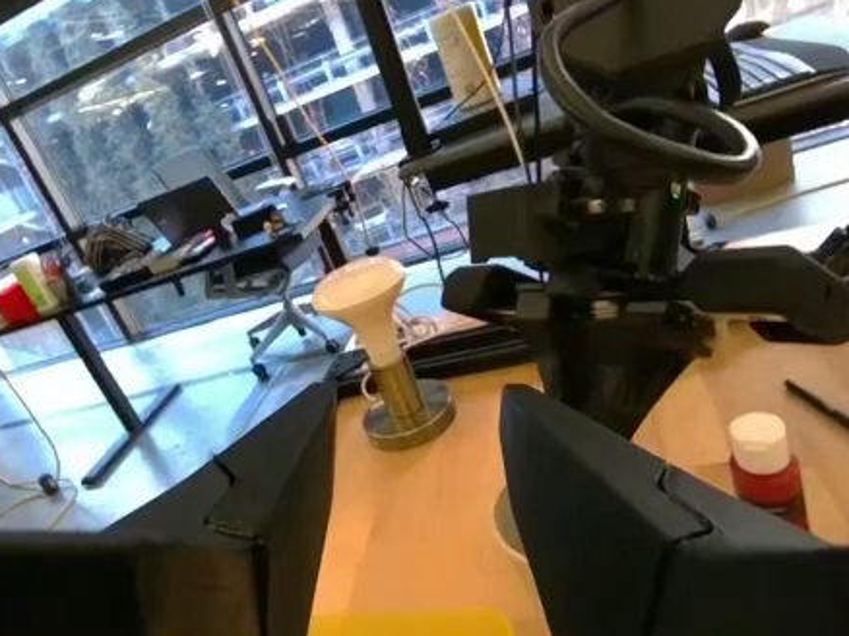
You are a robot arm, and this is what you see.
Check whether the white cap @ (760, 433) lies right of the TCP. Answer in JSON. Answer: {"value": true}
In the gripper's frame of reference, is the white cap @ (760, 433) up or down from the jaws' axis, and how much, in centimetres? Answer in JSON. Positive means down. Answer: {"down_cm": 12.5}
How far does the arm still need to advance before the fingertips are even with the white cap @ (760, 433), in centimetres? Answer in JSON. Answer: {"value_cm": 19.4}
